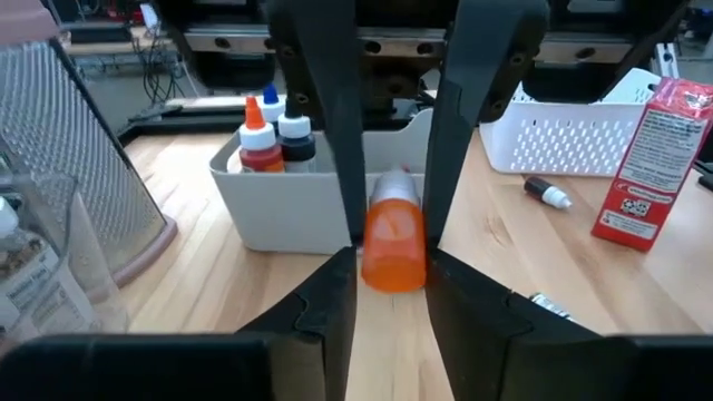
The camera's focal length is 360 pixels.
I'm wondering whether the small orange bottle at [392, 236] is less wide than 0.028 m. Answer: Yes.
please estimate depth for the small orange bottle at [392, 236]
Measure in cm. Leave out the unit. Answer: 9.5
